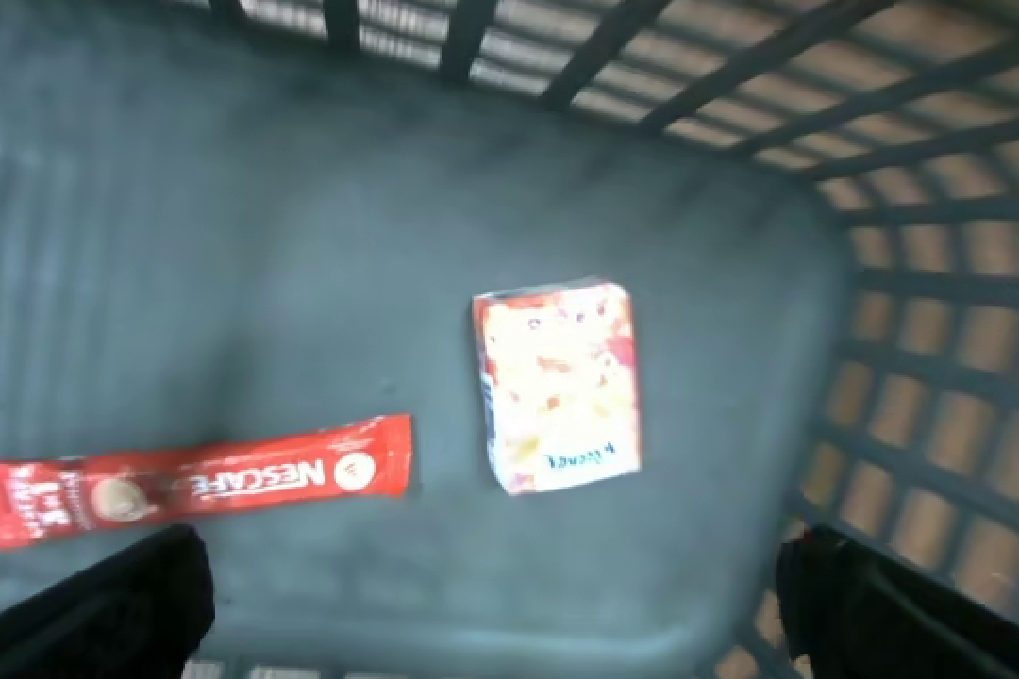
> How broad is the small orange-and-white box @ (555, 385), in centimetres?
5.8 centimetres.
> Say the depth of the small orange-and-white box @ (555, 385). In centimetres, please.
22.7 centimetres.
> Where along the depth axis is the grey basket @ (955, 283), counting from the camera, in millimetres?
202 millimetres.
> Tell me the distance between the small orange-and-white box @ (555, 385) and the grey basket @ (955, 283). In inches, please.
5.5 inches.
